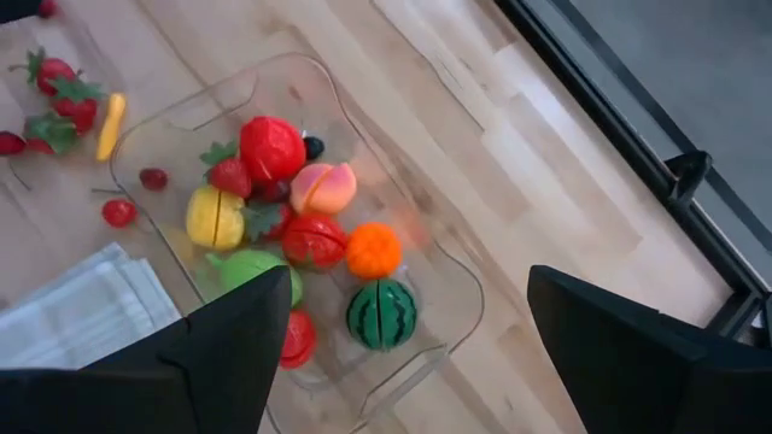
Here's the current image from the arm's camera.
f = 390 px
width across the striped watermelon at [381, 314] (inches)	2.2
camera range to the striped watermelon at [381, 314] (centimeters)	31.5
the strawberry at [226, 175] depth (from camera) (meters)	0.324
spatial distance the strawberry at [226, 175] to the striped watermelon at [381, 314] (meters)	0.171
